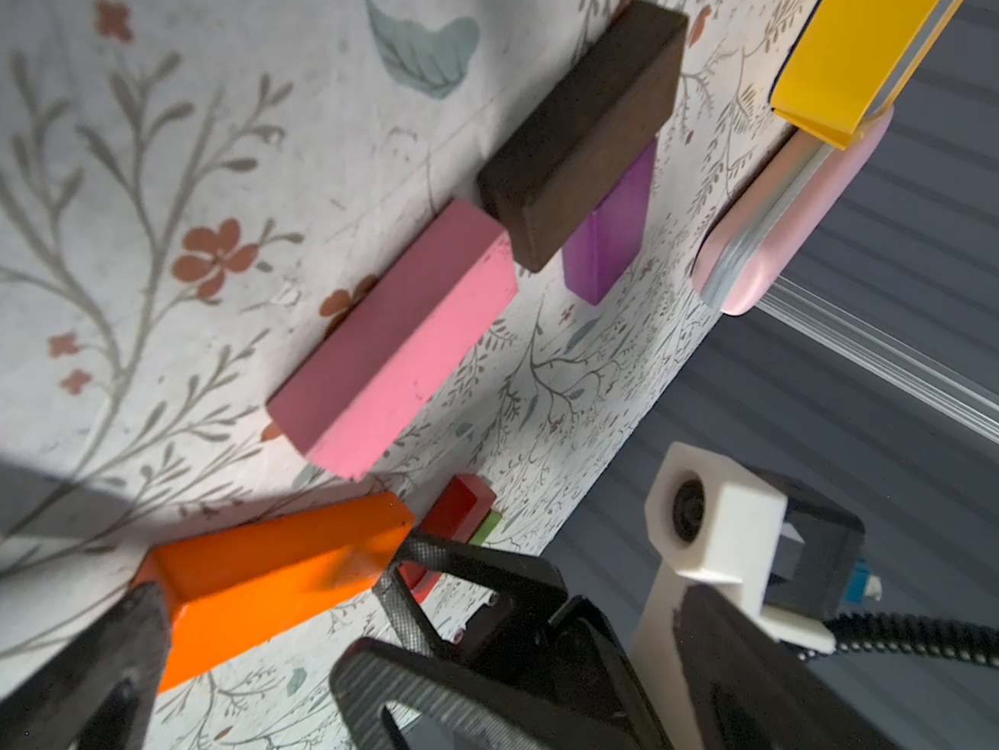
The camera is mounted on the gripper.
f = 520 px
Give the depth of the pink block seen at (359,390) relative to the camera. I need it in cm. Reply in plain English. Approximately 10.3 centimetres.
What's the physical length of the pink block seen at (359,390)? I need it in cm. Reply in plain English. Somewhere around 5.9 centimetres.
From the purple block seen at (599,253), how far is the pink block seen at (359,390)? I need it in cm. Reply in plain English. Just about 9.6 centimetres.
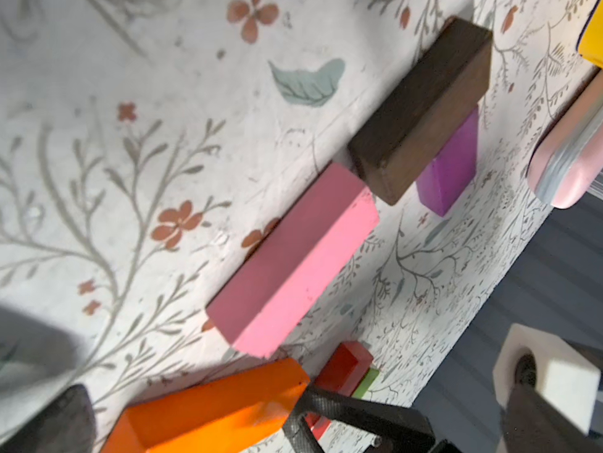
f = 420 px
Give the depth of the red block seen at (350,361) relative to the camera. I need it in cm. Reply in plain English. Approximately 23.7 centimetres.
From the orange bar seen at (173,436), how far is the purple block seen at (449,173)? I need it in cm. Reply in plain English. Just about 13.9 centimetres.
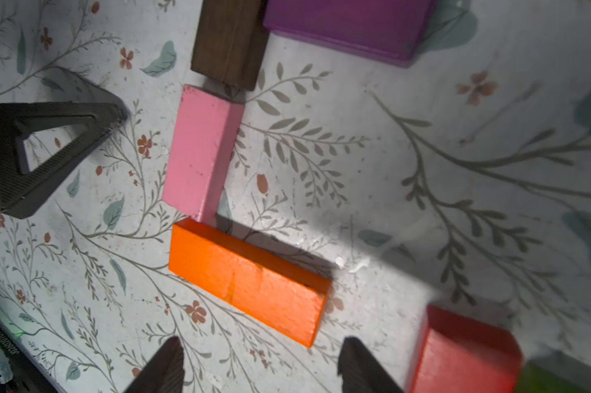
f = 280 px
Give the depth of the purple block seen at (350,1) relative to the camera. I need it in cm. Reply in plain English. Approximately 9.9 centimetres.
From the pink block seen at (209,116), how far is the orange bar seen at (267,287)? I need it in cm. Reply in plain English. Just about 8.1 centimetres.
